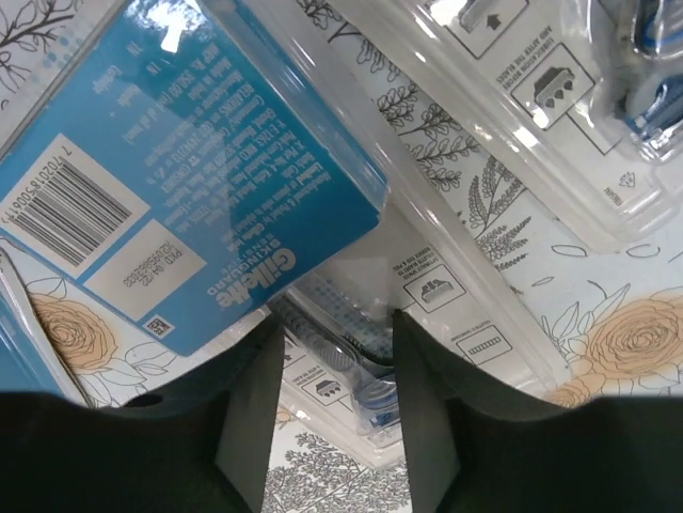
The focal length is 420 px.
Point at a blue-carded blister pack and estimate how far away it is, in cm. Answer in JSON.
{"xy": [181, 173], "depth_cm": 9.7}
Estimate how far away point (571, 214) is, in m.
0.127
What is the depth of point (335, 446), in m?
0.195
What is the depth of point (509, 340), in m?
0.157
